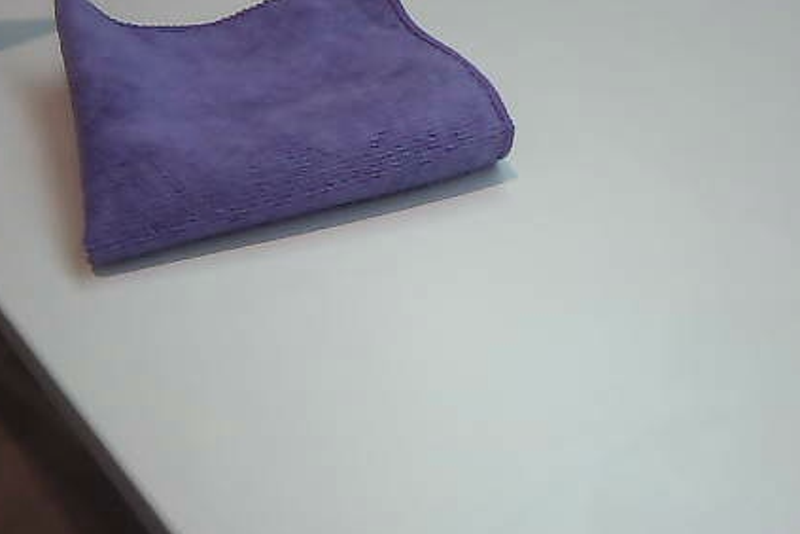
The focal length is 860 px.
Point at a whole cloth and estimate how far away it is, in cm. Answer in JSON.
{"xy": [277, 103], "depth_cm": 33.1}
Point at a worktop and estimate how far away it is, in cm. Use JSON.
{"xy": [672, 320], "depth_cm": 26.7}
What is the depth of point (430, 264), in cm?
28.5
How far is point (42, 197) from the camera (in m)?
0.307
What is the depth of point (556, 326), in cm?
26.4
